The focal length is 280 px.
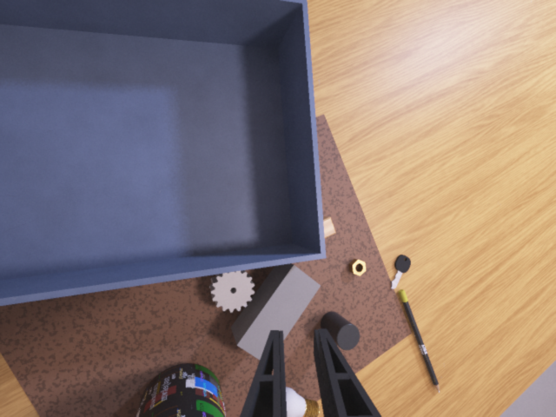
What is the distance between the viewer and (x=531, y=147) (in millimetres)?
412

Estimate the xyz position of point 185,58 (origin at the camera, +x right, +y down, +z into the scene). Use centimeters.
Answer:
(-8.7, -14.1, 26.9)

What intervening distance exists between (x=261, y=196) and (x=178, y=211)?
0.08 m

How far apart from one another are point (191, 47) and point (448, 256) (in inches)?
15.10

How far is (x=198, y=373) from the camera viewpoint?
256 mm

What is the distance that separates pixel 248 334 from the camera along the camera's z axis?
0.25 meters

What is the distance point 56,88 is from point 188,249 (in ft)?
0.58

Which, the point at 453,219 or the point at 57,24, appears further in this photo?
the point at 453,219

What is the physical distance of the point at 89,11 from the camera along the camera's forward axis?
0.22 metres

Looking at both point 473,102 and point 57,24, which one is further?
point 473,102

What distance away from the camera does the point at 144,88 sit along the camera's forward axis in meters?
0.26

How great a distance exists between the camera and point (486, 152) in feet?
1.27

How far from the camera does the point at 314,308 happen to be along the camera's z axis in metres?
0.31

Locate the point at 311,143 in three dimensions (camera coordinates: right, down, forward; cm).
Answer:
(2.8, -5.4, 23.6)

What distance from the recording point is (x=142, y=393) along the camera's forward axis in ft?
0.84

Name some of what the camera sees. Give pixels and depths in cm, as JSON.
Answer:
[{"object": "pencil", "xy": [419, 338], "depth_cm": 34.5}, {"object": "key", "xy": [400, 268], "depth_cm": 34.1}, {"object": "gear", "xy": [235, 293], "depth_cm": 26.3}, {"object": "nut", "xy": [360, 267], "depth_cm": 32.4}, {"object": "block", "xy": [274, 307], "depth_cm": 25.7}, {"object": "cylinder", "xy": [340, 330], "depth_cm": 27.9}]

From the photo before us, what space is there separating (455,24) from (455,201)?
0.23 metres

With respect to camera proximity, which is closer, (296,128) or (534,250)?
(296,128)
